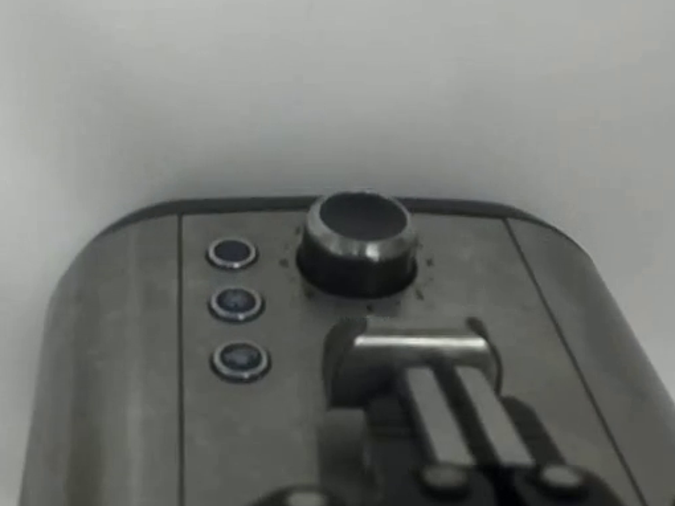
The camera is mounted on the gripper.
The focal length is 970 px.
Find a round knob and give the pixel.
(358,243)
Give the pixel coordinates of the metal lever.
(417,345)
